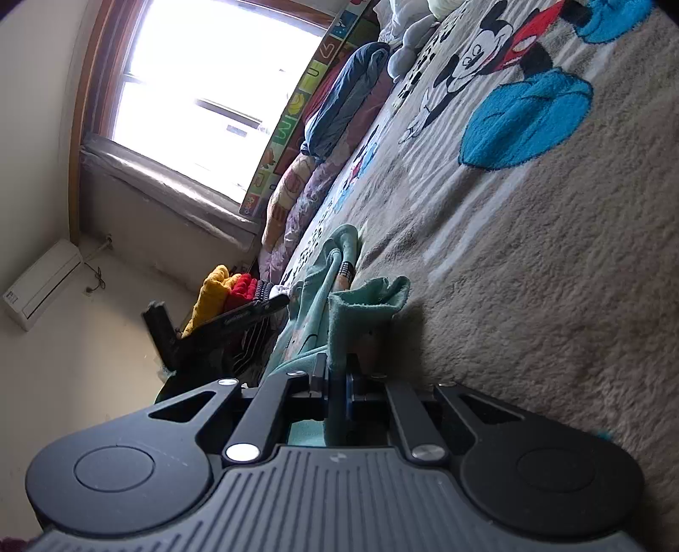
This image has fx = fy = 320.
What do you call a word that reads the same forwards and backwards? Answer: A palindrome
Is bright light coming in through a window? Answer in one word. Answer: Yes
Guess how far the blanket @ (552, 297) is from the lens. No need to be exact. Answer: 8 cm, roughly.
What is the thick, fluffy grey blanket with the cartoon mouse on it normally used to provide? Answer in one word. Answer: Warmth
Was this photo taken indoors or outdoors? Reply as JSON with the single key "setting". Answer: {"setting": "indoors"}
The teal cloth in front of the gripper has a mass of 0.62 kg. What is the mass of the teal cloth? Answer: The teal cloth has a mass of 0.62 kg.
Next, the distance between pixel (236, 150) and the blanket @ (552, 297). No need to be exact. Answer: It comes to 202 cm.
